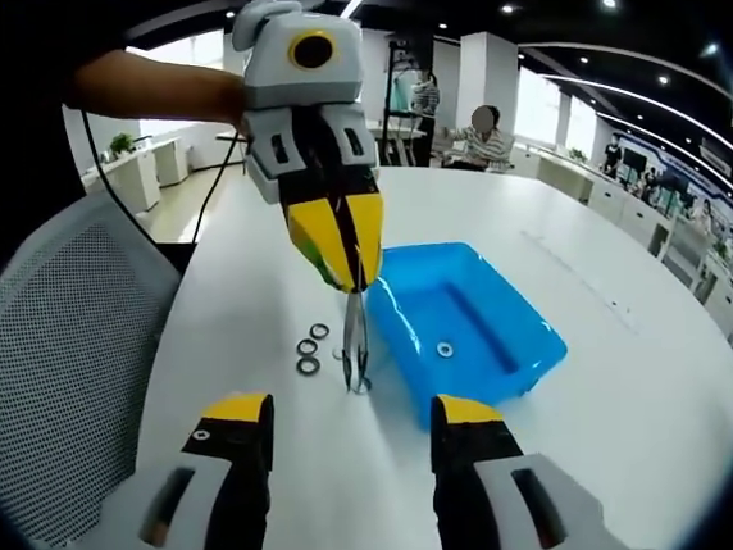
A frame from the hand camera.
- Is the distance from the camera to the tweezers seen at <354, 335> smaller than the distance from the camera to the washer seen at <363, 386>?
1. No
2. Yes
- 2
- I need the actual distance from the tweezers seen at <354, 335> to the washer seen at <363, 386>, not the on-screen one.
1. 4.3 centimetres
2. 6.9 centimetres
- 2
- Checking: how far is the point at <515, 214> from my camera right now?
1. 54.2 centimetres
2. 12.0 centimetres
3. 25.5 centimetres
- 1
